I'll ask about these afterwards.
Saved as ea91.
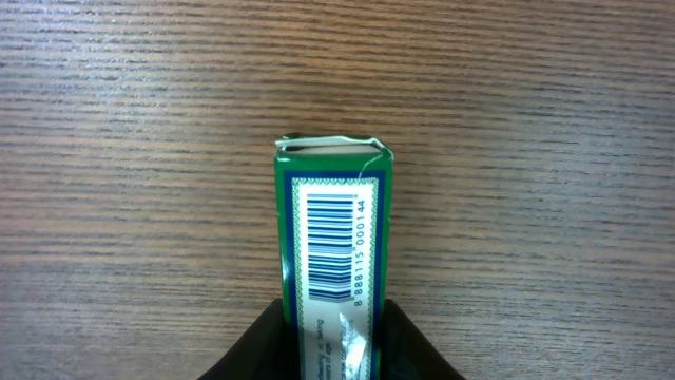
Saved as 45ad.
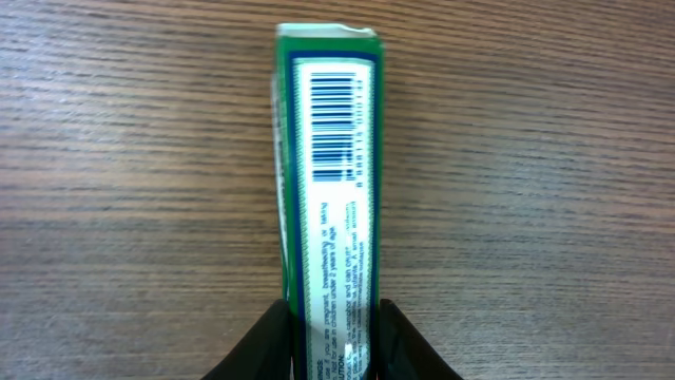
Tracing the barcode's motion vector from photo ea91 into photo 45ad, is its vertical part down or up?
up
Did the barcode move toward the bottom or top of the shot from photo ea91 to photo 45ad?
top
